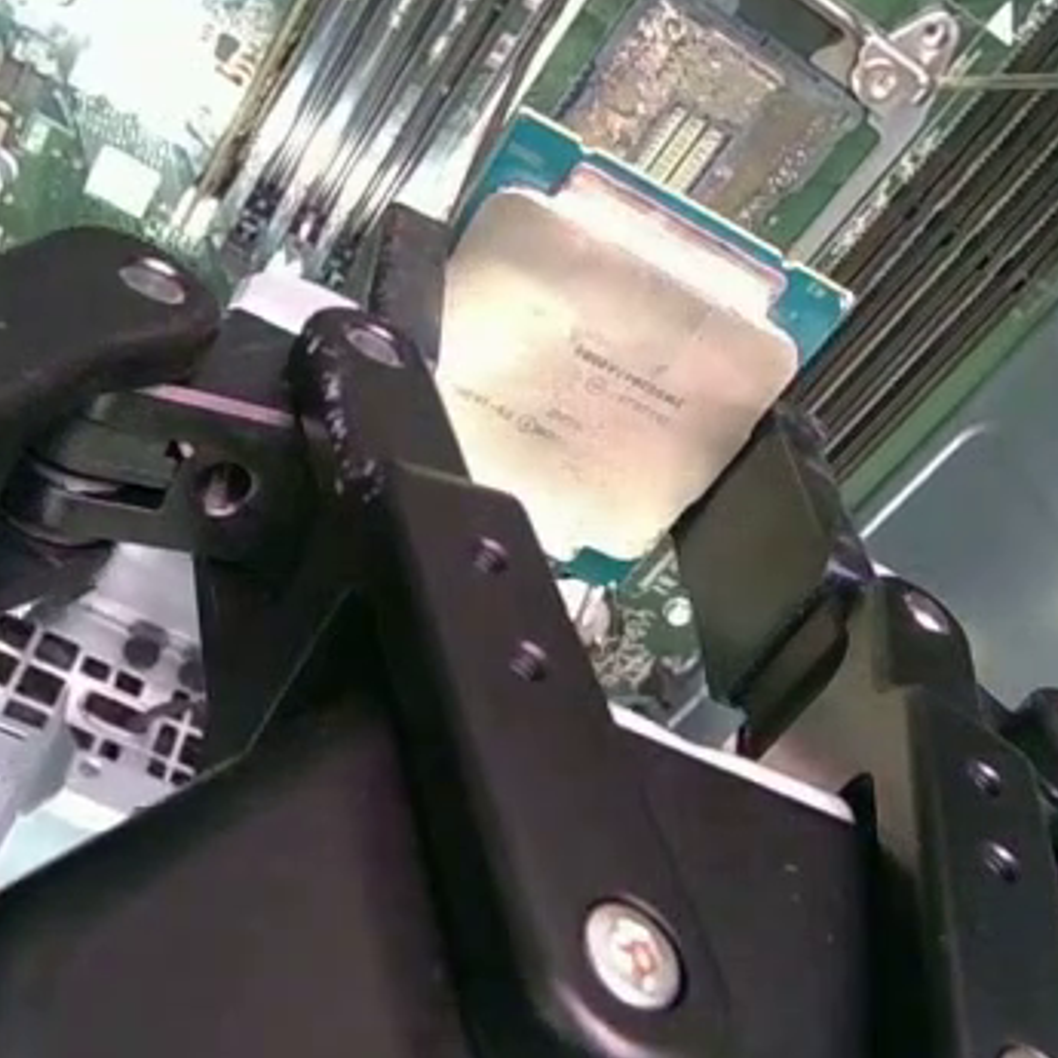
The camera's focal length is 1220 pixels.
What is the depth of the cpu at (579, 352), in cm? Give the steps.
Actual span ≈ 4.1 cm
Edge pixels: (444, 271), (736, 446)
Span in pixels = sqrt((736 - 444)^2 + (446 - 271)^2) = 340 px
Depth = focal length * actual span / span in pixels = 1220 * 4.1 / 340 = 14.7 cm
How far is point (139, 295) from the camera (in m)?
0.10
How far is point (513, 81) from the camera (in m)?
0.24
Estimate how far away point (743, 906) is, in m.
0.08
